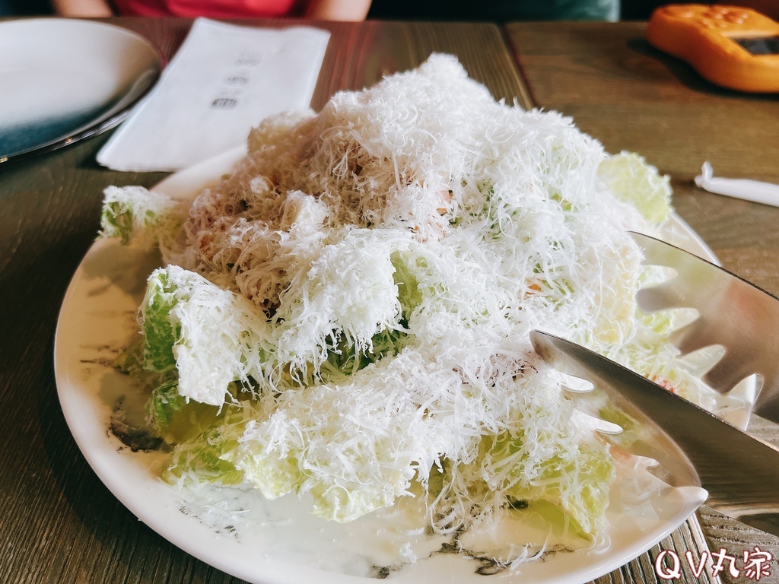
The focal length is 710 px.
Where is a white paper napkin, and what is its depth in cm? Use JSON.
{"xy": [217, 95], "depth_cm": 43.6}
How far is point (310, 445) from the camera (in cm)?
21.1
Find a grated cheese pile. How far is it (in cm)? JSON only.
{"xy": [397, 302], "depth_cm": 22.6}
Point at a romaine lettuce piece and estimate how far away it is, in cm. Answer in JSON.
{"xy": [140, 216], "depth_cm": 27.4}
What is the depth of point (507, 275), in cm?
24.6
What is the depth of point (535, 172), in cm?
25.1
